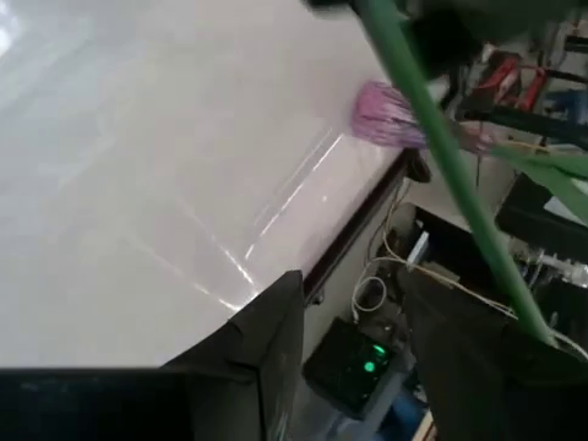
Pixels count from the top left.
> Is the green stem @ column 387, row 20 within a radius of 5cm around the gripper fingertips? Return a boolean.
false
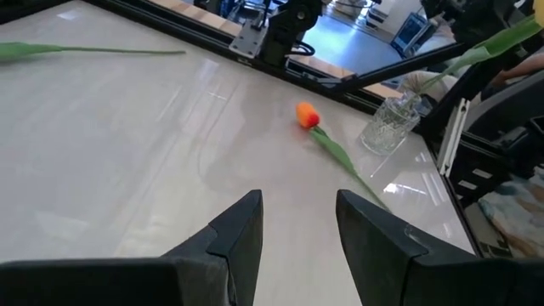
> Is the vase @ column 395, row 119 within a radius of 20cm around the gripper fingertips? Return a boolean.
false
